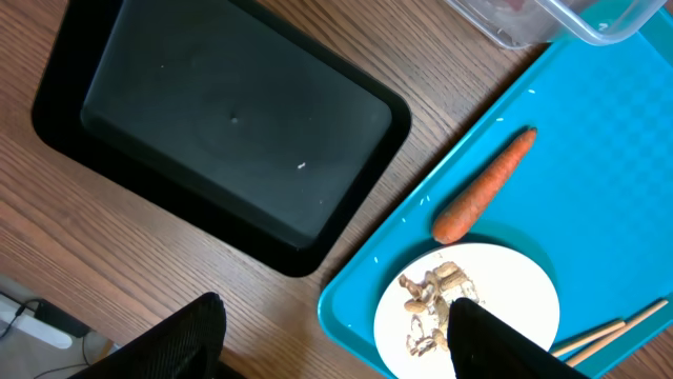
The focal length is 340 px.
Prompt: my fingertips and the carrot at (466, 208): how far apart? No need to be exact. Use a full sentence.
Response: The distance from the fingertips to the carrot is 0.24 meters.

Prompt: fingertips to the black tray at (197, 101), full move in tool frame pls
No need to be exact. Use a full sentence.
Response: In the end effector's own frame, reaching the black tray at (197, 101) takes a move of 0.13 meters left, 0.01 meters up and 0.24 meters forward.

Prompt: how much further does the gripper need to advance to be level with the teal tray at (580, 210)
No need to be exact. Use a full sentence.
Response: The along-axis distance from the fingertips to the teal tray at (580, 210) works out to 0.22 meters.

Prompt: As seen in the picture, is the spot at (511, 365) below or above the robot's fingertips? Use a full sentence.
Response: The spot at (511, 365) appears below the robot's fingertips in the picture.

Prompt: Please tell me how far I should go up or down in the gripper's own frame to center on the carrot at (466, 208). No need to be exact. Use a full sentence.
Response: The TCP, moving up or down in the gripper frame to center on the carrot at (466, 208), needs to go 0.08 meters down.

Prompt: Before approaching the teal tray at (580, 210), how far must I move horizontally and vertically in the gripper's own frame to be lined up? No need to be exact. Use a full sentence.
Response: The in-plane displacement from the gripper axis to the teal tray at (580, 210) amounts to 0.24 meters right and 0.09 meters down.

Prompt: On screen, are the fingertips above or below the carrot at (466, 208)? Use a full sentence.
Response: The fingertips appear below the carrot at (466, 208) in the photo.

